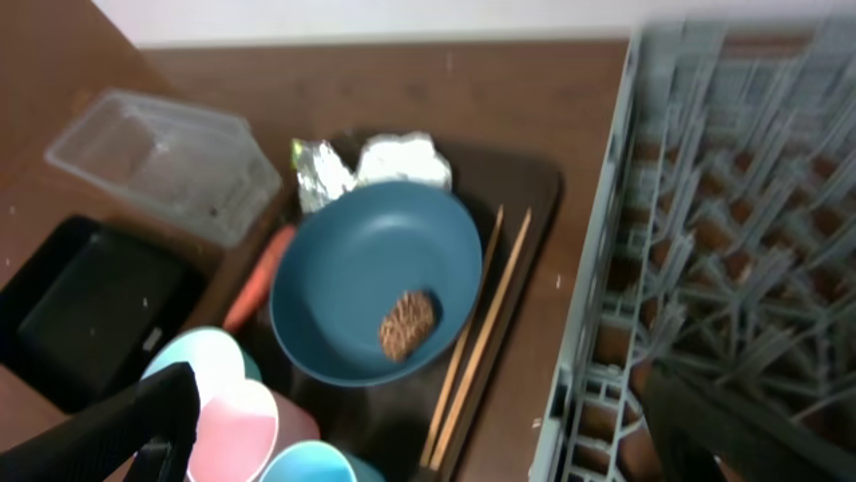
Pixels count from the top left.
Question: With the camera held level facing south, which way from centre lies the carrot, west or east? Return JSON.
Answer: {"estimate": "east"}

Question: Seen from the wrist camera, if the carrot were carried over to a box held by the gripper, which way would the carrot move, left or right? Return JSON.
Answer: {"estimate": "right"}

